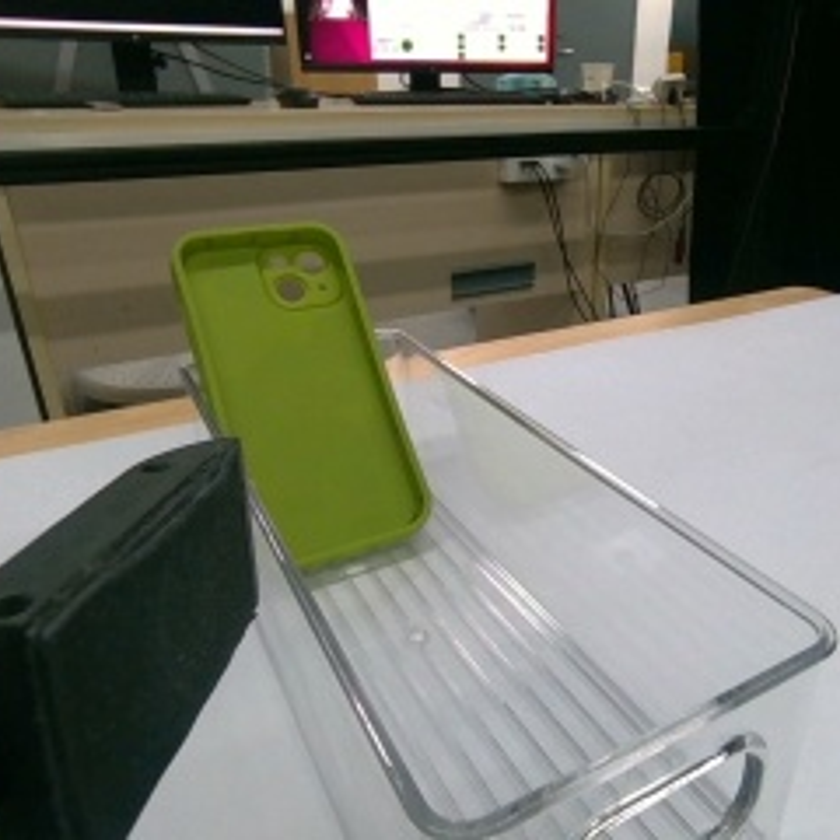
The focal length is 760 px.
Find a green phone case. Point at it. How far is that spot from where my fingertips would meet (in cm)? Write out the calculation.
Where the fingertips would meet: at (593, 462), depth: about 11.2 cm
Green phone case: at (292, 372), depth: about 32.5 cm
Forward = object depth - fingertip depth = 32.5 - 11.2 = 21.3 cm
Right of the fingertips: about -10.9 cm
Down from the fingertips: about -2.6 cm
Total distance = sqrt(forward^2 + right^2 + down^2) = sqrt(21.3^2 + (-10.9)^2 + (-2.6)^2) = 24.1 cm
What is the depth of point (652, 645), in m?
0.223
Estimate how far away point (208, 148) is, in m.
1.035
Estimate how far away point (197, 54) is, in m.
1.905
